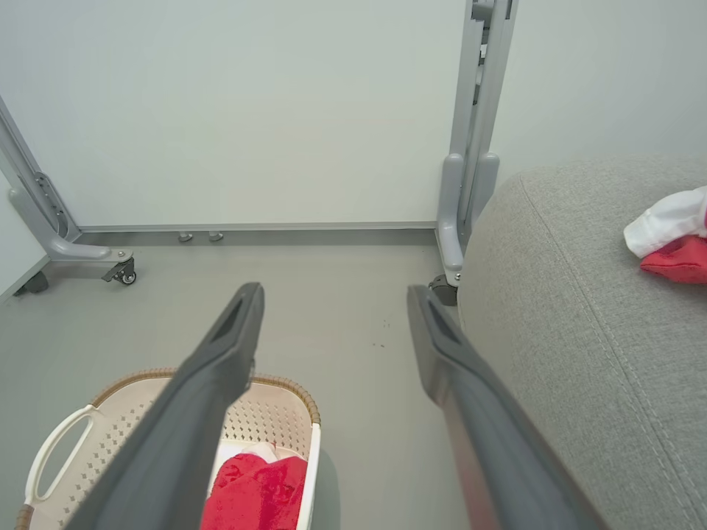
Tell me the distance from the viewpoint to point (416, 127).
70.7 cm.
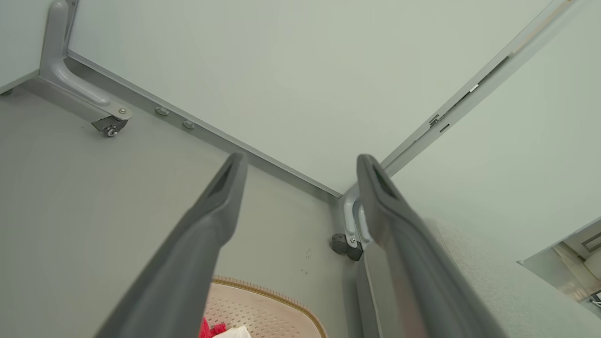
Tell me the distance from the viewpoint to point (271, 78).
71.4 cm.
